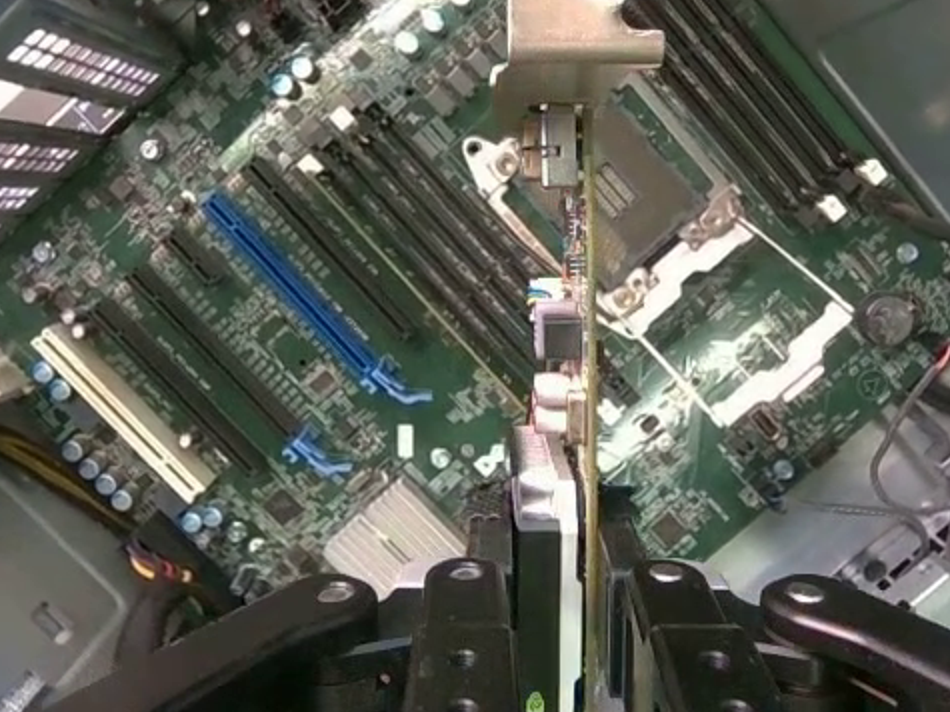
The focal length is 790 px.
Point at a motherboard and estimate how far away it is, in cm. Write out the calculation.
Pixel: (263, 315)
Edge pixels: (208, 4), (723, 544)
Size in the image = √((723 - 208)² + (544 - 4)²) = 746 px
Real size ≈ 29.6 cm
Depth = focal length × real size / size in the image = 790 × 29.6 / 746 = 31.3 cm
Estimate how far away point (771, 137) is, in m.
0.304
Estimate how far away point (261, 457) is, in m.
0.313
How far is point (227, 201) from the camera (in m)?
0.300
